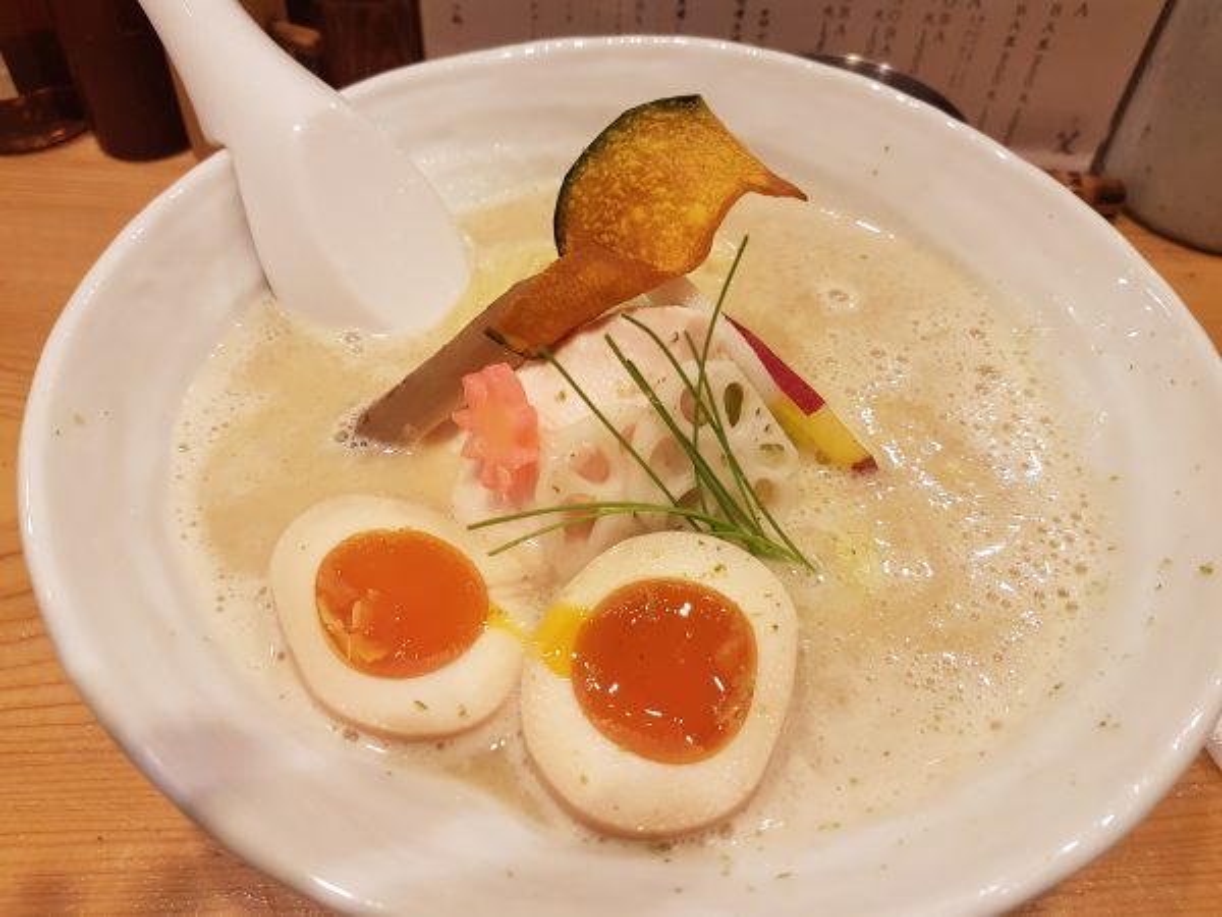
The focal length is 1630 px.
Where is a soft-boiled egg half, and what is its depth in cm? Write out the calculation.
Position in the image: (660, 683)
Edge pixels: (595, 826), (724, 543)
Size in the image = sqrt((724 - 595)^2 + (826 - 543)^2) = 311 px
True size ≈ 5.2 cm
Distance from the camera = focal length * true size / size in the image = 1630 * 5.2 / 311 = 27.3 cm
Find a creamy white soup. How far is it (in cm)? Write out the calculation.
Position in the image: (882, 543)
Edge pixels: (182, 461), (1102, 551)
Size in the image = sqrt((1102 - 182)^2 + (551 - 461)^2) = 924 px
True size ≈ 17.8 cm
Distance from the camera = focal length * true size / size in the image = 1630 * 17.8 / 924 = 31.4 cm
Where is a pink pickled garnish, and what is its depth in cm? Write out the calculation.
Position in the image: (500, 430)
Edge pixels: (485, 367), (518, 502)
Size in the image = sqrt((518 - 485)^2 + (502 - 367)^2) = 139 px
True size ≈ 2.5 cm
Distance from the camera = focal length * true size / size in the image = 1630 * 2.5 / 139 = 29.3 cm
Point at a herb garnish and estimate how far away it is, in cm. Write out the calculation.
Position in the image: (709, 494)
Edge pixels: (603, 339), (811, 571)
Size in the image = sqrt((811 - 603)^2 + (571 - 339)^2) = 312 px
True size ≈ 5.7 cm
Distance from the camera = focal length * true size / size in the image = 1630 * 5.7 / 312 = 29.8 cm
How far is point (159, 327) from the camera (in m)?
0.32
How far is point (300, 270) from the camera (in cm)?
33.3
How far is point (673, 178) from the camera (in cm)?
32.2
